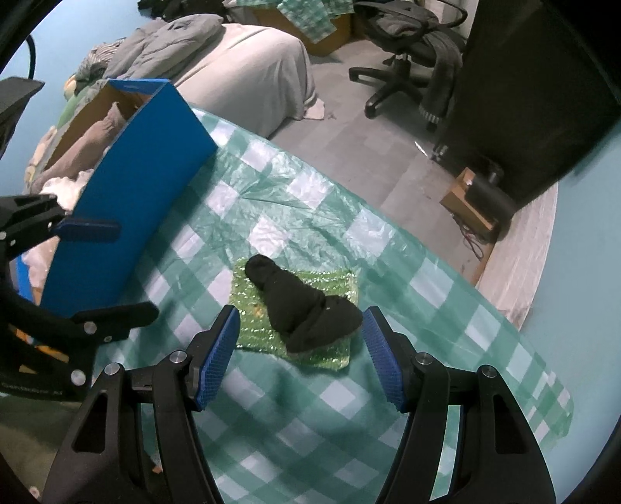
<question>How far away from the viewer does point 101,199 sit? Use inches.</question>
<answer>approx. 5.7 in</answer>
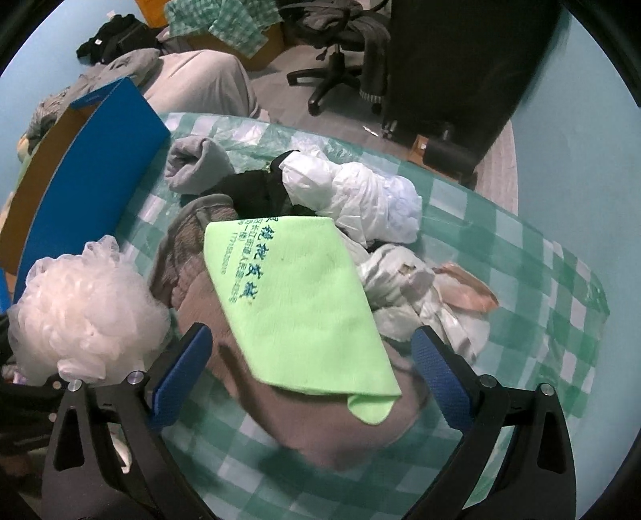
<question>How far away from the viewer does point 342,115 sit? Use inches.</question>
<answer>approx. 41.5 in</answer>
